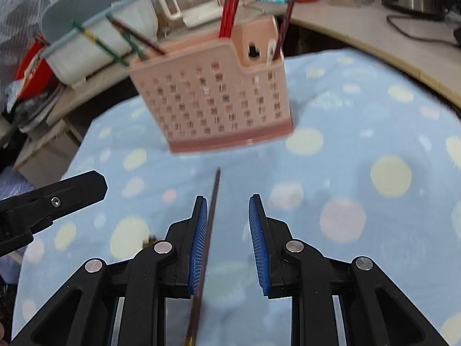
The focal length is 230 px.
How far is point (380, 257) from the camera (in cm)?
15.7
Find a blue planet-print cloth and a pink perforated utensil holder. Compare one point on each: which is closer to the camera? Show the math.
Blue planet-print cloth: pixel (377, 174), depth ≈ 21.7 cm
Pink perforated utensil holder: pixel (208, 95), depth ≈ 26.6 cm
Depths: 21.7 < 26.6
Answer: blue planet-print cloth
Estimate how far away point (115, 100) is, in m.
0.680
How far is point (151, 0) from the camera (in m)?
0.614
